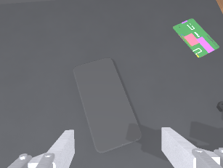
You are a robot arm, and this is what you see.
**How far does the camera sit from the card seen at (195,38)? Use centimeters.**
36 centimeters

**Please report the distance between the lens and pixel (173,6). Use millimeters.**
392 millimeters

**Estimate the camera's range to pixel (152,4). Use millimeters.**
394 millimeters

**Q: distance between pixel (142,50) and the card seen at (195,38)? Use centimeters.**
11 centimeters

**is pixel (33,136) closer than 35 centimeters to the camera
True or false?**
true

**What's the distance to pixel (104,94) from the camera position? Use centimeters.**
29 centimeters

